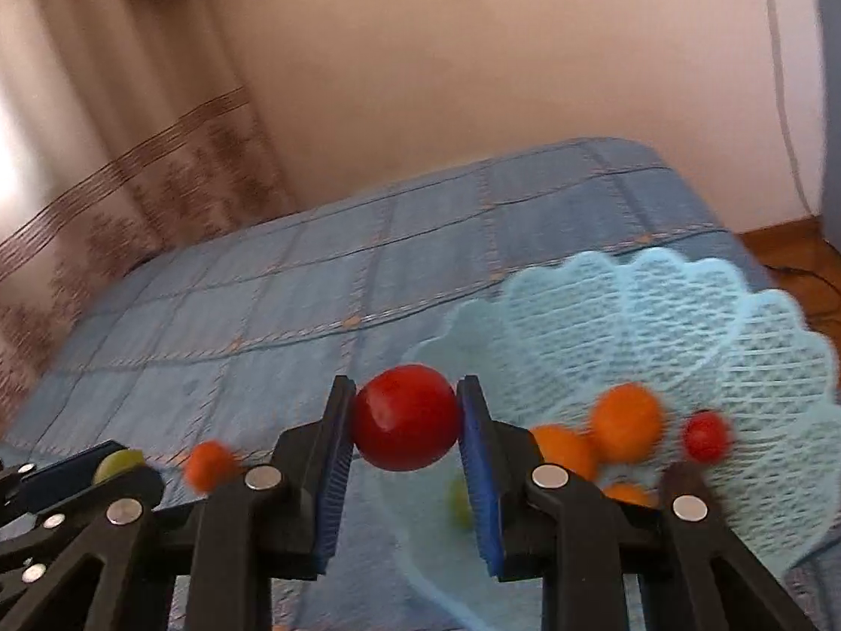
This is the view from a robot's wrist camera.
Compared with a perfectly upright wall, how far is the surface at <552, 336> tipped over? 43°
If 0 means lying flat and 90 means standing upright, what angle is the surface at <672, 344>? 42°
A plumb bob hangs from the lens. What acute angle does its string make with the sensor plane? 37°
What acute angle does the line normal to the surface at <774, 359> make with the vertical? 55°
